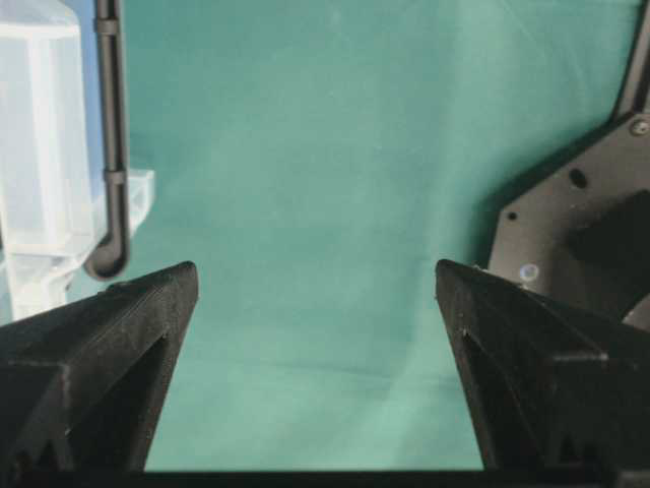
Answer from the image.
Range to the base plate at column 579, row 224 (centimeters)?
Roughly 36.1 centimeters.

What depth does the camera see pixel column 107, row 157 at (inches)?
Depth: 10.4 inches.

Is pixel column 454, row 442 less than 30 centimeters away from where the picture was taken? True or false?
false

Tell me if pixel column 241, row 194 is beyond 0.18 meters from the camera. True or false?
true

